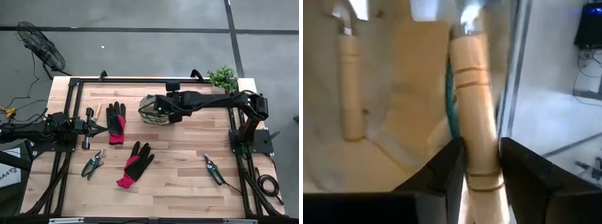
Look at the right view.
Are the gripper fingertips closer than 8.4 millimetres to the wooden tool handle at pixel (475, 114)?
No.

